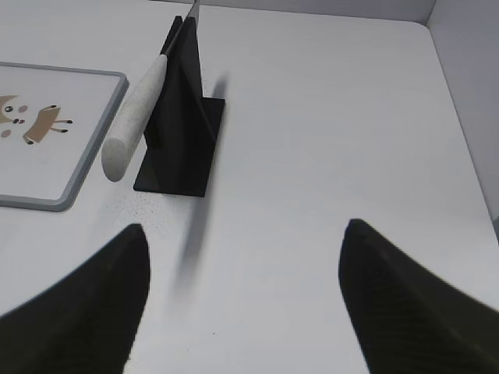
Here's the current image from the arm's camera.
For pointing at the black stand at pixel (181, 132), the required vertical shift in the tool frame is down.
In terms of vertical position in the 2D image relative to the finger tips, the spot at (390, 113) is further up.
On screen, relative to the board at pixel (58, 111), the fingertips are lower.
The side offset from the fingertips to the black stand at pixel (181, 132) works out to 6 cm left.
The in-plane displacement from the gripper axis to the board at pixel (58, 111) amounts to 23 cm left and 5 cm down.
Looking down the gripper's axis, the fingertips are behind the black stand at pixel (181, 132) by 28 cm.
